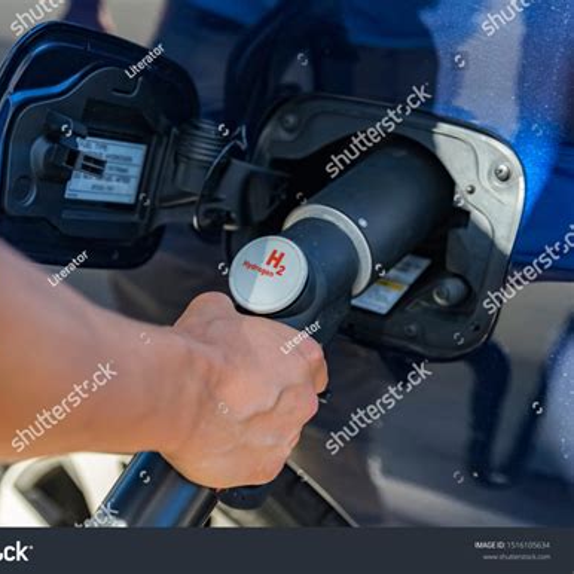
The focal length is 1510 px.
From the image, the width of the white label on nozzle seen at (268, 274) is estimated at 4.8 cm.
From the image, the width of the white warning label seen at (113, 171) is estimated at 5.9 cm.
